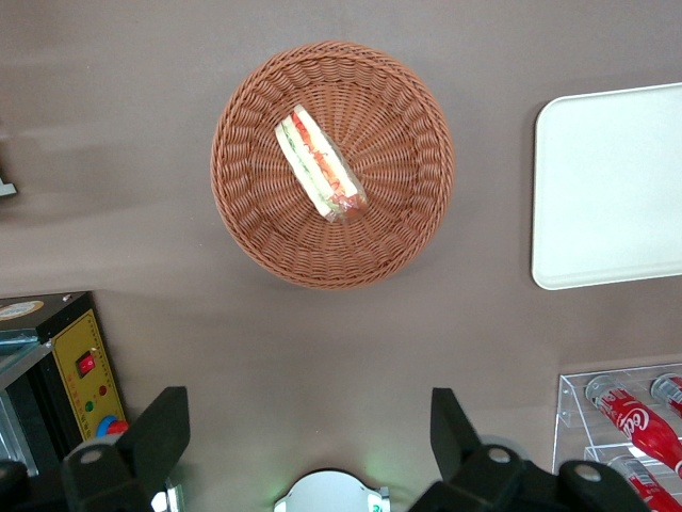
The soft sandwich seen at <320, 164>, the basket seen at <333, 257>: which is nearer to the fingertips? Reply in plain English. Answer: Among the soft sandwich seen at <320, 164> and the basket seen at <333, 257>, the end effector's fingertips are closer to the soft sandwich.
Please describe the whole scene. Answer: A grey surface is seen from above, with a wrapped sandwich in a round woven basket and a plain white tray off to the right. Bottles with red labels lie in a clear rack at the lower right, and a black and yellow machine sits at the lower left. Dark gripper fingers reach in from the bottom edge.
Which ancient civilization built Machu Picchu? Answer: The Inca
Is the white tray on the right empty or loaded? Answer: Empty, as far as can be seen
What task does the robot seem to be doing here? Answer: Handling food items on a table
